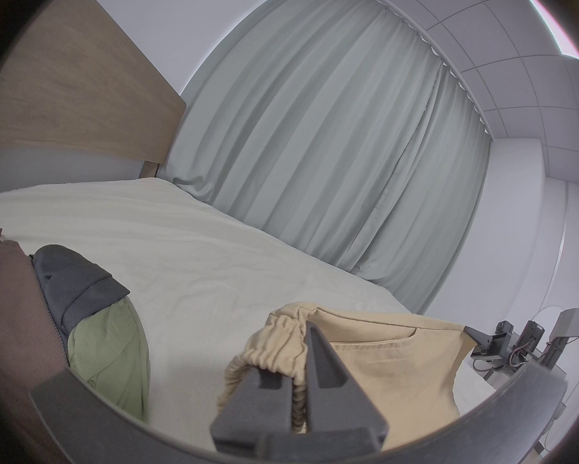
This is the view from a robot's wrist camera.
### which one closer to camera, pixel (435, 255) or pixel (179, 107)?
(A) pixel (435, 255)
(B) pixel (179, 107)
(B) pixel (179, 107)

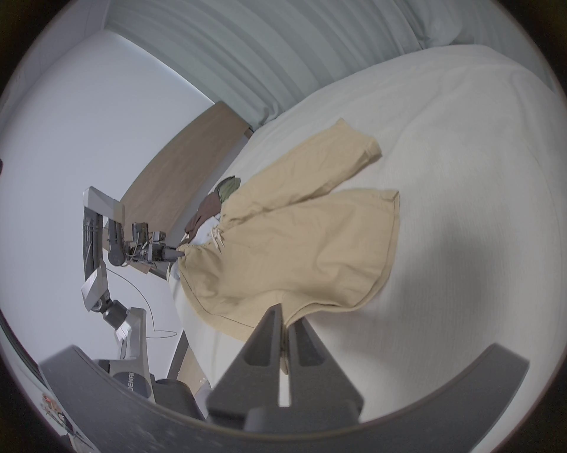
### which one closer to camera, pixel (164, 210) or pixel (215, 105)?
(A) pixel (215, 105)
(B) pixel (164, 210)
(B) pixel (164, 210)

